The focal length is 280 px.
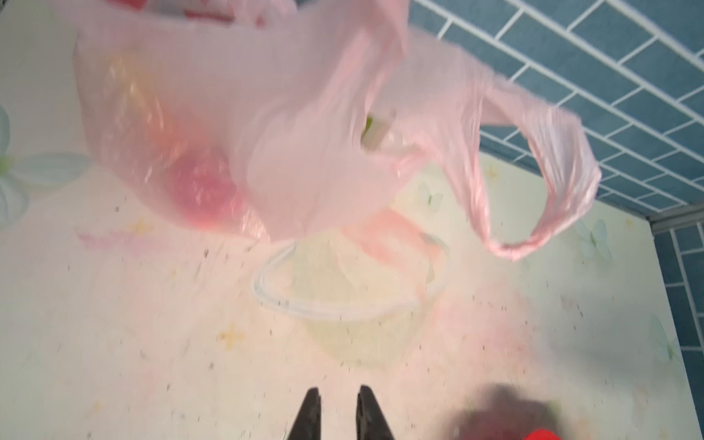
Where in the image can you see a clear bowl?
[337,307]

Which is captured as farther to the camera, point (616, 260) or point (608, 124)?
point (616, 260)

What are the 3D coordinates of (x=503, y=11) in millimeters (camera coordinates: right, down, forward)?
(173, -223, 346)

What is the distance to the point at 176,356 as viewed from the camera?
24.6cm

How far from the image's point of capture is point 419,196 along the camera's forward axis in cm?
42.4

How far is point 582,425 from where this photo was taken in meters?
0.413

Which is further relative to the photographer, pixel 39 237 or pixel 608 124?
pixel 608 124

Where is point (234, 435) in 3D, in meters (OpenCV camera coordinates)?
(-0.111, 0.189, 0.243)

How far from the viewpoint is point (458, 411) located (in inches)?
13.42

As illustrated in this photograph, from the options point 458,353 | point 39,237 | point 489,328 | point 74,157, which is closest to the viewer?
point 39,237

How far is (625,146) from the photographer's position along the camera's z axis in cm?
51.9

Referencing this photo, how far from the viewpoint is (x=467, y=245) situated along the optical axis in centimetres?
43.2

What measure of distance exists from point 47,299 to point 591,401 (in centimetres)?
70.3

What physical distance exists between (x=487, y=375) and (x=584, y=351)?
21.7cm

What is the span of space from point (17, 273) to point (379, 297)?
35.0 centimetres

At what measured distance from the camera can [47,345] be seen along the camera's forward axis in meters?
0.214

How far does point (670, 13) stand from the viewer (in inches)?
13.33

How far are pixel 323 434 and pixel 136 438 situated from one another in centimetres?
16.9
